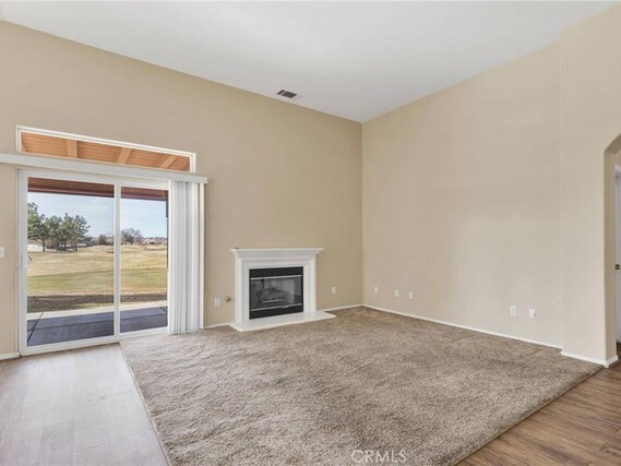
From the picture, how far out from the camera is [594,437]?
2136 millimetres

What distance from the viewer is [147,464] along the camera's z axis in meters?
1.99

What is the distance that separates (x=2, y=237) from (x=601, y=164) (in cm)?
643

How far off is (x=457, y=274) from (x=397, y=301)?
130 cm

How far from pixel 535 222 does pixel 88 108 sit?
5701mm

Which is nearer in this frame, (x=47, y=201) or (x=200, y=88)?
(x=47, y=201)

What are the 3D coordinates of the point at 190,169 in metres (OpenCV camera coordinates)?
(-1.76, -0.93, 4.95)

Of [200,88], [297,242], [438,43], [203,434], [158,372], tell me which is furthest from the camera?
[297,242]

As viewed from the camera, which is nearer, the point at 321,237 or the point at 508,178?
the point at 508,178

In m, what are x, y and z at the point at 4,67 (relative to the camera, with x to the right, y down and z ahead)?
(-3.34, -1.82, 3.77)

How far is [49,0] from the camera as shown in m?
3.43

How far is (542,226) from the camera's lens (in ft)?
13.0

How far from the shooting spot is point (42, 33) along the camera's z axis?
395 cm

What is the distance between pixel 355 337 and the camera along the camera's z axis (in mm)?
4378

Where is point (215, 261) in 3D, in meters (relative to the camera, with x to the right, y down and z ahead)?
(-1.42, 0.43, 5.04)

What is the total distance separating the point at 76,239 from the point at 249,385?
2965 mm

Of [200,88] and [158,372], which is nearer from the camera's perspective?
[158,372]

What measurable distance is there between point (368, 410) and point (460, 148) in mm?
3984

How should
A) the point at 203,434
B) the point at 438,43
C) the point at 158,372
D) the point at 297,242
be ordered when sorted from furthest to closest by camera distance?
the point at 297,242
the point at 438,43
the point at 158,372
the point at 203,434

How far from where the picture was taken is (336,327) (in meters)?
4.89

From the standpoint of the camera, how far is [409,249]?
18.6 ft

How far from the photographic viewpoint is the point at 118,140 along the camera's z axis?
172 inches

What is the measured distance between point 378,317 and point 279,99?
4045mm
